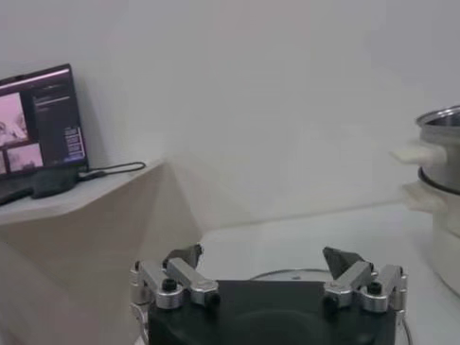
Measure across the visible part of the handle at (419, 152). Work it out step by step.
Real span ≈ 6.5 cm
Edges: (390, 152), (446, 152)
Span in the image = 446 - 390 = 56 px
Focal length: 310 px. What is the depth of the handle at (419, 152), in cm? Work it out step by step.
Depth = focal length × real span / span in the image = 310 × 6.5 / 56 = 36.0 cm
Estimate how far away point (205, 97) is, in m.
0.74
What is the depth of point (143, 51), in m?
0.73
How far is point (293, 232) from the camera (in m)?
0.70
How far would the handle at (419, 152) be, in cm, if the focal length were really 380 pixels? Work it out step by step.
Depth = focal length × real span / span in the image = 380 × 6.5 / 56 = 44.1 cm
